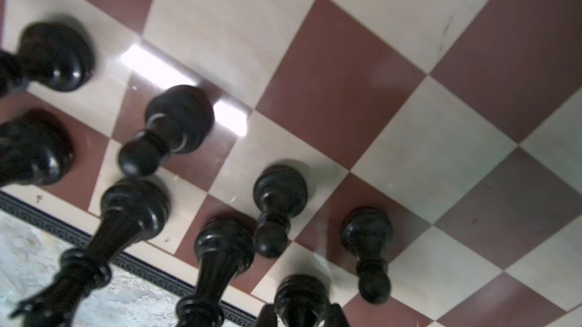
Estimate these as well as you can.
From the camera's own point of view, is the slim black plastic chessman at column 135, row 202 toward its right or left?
left
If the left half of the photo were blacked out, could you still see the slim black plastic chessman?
no
